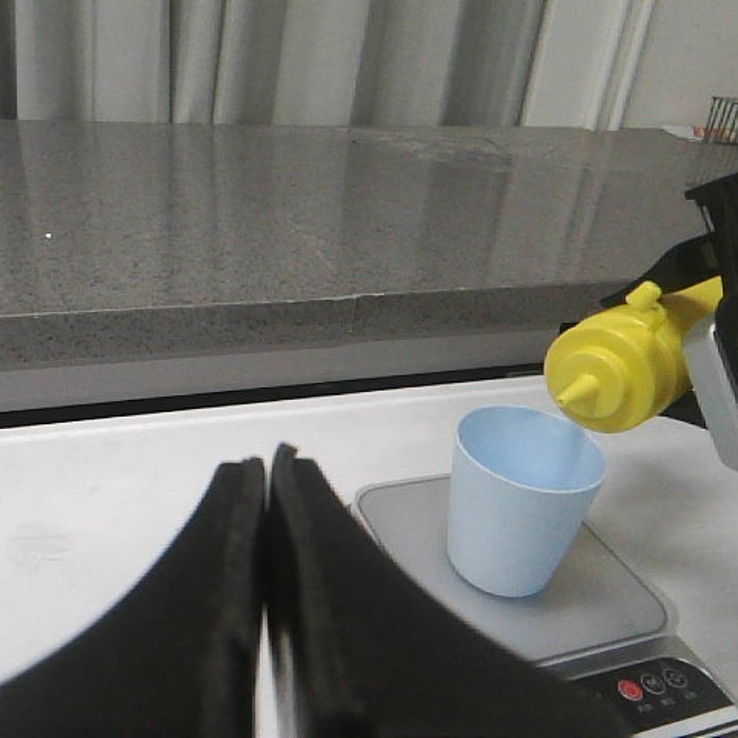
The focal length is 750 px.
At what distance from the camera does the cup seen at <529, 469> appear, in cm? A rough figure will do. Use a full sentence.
The estimated depth of the cup seen at <529, 469> from the camera is 41 centimeters.

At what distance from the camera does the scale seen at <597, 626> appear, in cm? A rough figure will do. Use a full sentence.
The estimated depth of the scale seen at <597, 626> from the camera is 39 centimeters.

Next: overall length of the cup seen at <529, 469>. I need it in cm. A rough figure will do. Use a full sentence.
The object referred to as the cup seen at <529, 469> is roughly 10 centimeters long.

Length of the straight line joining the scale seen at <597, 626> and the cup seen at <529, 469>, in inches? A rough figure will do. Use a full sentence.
The segment joining the scale seen at <597, 626> and the cup seen at <529, 469> has a length of 3 inches.

